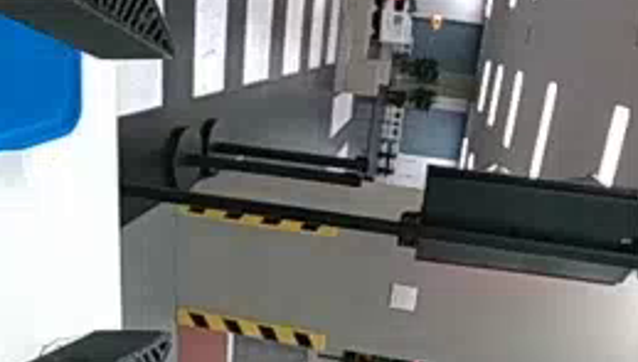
1. From where this photo was taken, how far away is the point at [269, 286]?
(a) 2.7 meters (b) 1.8 meters (c) 1.2 meters
(a)
2. Give an estimate of the distance between the point at [213, 146] and the point at [417, 126].
(a) 17.6 meters (b) 10.0 meters
(b)
3. Estimate the camera's range to the point at [227, 289].
(a) 6.0 meters (b) 1.8 meters (c) 4.1 meters (d) 2.7 meters
(d)
4. Which is nearer to the camera, would you say: the point at [328, 129] or the point at [417, 126]?
(a) the point at [328, 129] (b) the point at [417, 126]
(a)
5. The point at [227, 289] is how far from the point at [23, 89]?
(a) 2.4 meters (b) 0.2 meters (c) 1.1 meters (d) 0.5 meters
(a)
6. Need depth of the point at [213, 146] from the camera.
(a) 5.6 meters (b) 11.5 meters (c) 2.7 meters (d) 23.5 meters
(c)
